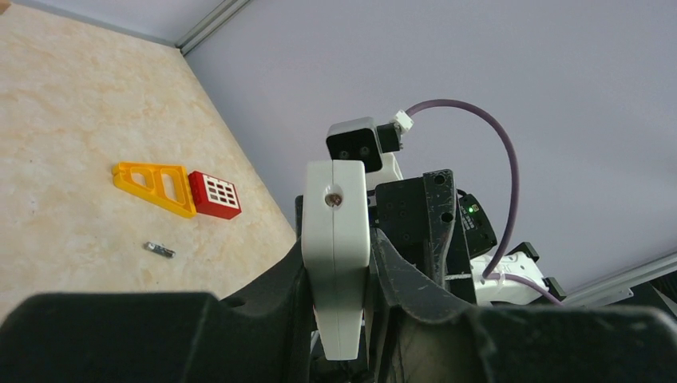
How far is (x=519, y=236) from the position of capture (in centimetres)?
80.6

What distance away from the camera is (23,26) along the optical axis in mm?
477

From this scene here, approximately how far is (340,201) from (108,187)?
0.477m

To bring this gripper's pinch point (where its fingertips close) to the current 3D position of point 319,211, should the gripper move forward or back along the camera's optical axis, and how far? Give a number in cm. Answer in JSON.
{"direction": "back", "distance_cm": 4.5}

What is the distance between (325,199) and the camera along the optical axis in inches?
4.20

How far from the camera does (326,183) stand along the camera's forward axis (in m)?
0.109

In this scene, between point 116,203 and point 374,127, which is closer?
point 374,127

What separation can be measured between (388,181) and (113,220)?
372 millimetres

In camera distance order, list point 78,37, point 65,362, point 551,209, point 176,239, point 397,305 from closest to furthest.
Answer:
point 65,362 → point 397,305 → point 176,239 → point 78,37 → point 551,209

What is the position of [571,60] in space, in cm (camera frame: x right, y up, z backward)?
(47.5, 27.5, -71.3)

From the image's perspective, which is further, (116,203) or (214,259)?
(214,259)

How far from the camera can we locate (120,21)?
67.2 cm

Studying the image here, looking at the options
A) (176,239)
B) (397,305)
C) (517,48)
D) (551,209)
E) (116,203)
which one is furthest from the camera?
(551,209)

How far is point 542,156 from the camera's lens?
76.3 cm

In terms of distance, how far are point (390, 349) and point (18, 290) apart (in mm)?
404

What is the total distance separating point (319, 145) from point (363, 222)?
77.4 centimetres

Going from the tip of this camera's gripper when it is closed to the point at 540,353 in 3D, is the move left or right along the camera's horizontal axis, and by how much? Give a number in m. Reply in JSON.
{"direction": "right", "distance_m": 0.018}

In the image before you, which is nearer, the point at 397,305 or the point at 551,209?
the point at 397,305

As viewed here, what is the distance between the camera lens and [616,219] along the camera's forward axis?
756mm

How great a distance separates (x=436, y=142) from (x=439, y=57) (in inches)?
7.46

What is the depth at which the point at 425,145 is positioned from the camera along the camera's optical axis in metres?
0.810

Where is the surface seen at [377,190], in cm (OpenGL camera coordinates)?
(2.6, 0.1, -27.5)

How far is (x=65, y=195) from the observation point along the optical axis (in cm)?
40.6

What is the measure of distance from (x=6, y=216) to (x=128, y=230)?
128 mm

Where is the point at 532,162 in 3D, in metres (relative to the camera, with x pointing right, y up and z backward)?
(0.424, 0.066, -0.770)

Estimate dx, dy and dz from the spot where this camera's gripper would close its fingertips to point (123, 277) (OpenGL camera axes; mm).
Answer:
(-270, -86, -269)

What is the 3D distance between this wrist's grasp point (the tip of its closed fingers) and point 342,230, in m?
0.049
